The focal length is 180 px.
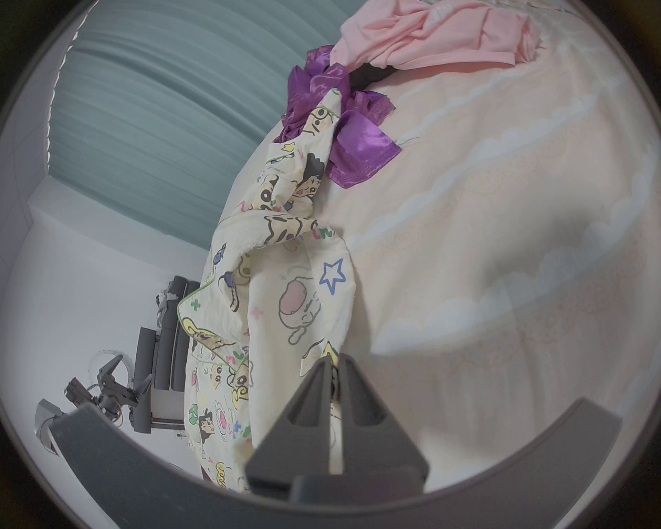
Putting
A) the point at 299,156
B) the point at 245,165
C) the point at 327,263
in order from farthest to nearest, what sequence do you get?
1. the point at 245,165
2. the point at 299,156
3. the point at 327,263

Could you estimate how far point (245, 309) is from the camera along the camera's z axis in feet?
0.334

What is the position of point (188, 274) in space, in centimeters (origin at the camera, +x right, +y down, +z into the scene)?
(-163.6, 10.8, 171.2)

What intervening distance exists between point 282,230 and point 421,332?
95mm

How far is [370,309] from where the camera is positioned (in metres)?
0.098

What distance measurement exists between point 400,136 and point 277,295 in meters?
0.172

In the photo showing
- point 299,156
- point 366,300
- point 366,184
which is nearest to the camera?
point 366,300

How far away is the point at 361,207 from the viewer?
0.134 metres

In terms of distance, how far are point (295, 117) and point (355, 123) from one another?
119 mm

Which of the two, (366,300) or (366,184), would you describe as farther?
(366,184)

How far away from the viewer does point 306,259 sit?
126 millimetres

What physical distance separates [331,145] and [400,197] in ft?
0.371

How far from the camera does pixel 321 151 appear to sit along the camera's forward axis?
0.168 m

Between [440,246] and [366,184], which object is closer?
[440,246]

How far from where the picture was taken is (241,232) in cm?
10.4

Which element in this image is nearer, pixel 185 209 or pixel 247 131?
pixel 247 131

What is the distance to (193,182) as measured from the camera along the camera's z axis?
1.293 m

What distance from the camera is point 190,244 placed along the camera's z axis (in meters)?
1.854

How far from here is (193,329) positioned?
100 mm

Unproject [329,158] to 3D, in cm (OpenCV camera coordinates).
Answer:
(-0.1, -11.2, 17.2)

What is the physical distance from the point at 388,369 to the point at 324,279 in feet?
0.220

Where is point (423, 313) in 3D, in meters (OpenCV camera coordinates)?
(0.043, 0.022, 0.075)

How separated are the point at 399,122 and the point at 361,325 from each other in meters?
0.193
